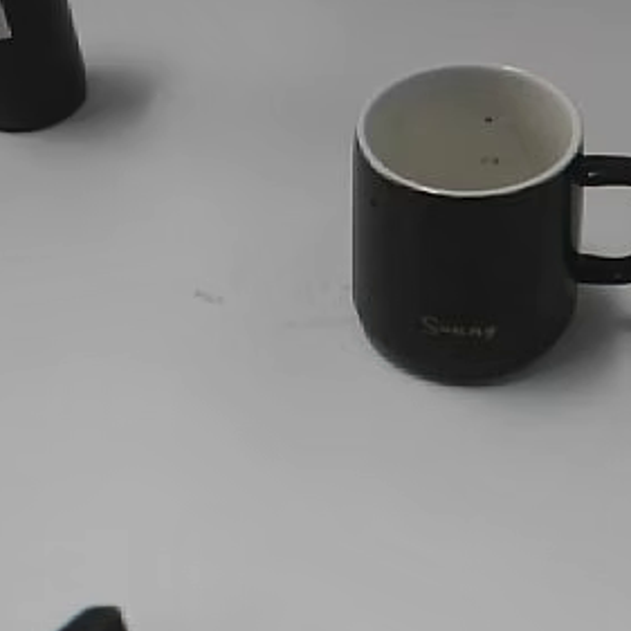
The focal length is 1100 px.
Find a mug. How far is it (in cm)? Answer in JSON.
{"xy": [477, 169], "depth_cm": 44.3}
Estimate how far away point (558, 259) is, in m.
0.399
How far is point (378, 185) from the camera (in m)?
0.373
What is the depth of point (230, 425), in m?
0.412
